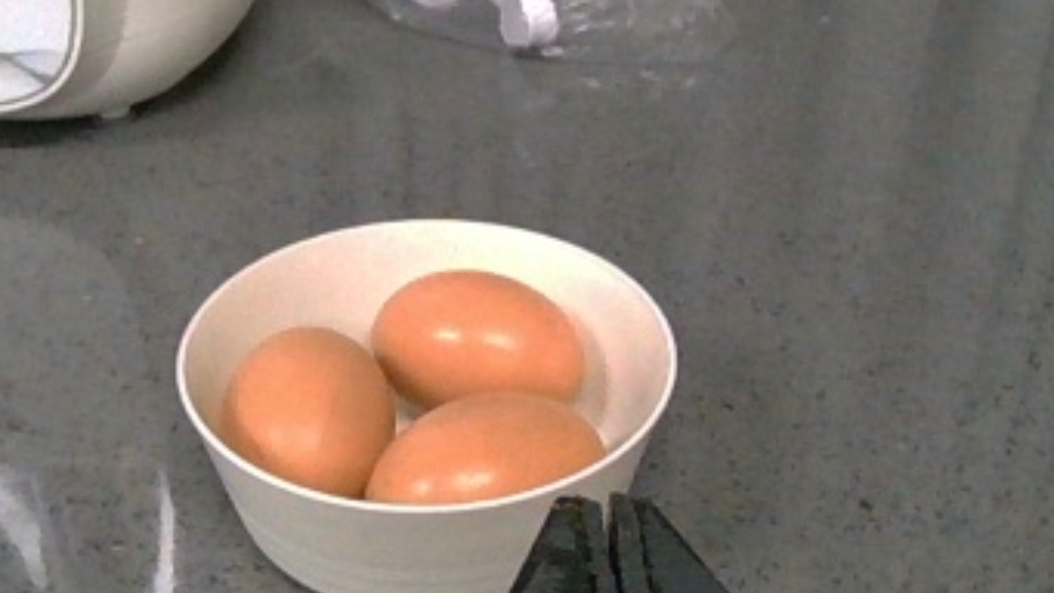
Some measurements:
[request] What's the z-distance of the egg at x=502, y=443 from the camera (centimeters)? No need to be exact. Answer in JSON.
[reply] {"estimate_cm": 27}
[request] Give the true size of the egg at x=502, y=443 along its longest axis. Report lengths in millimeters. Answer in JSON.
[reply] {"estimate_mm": 50}
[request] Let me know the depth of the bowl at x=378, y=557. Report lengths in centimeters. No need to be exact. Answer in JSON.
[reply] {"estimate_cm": 26}
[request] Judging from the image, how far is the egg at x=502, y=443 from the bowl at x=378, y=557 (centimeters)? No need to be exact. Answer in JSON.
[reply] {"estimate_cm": 4}
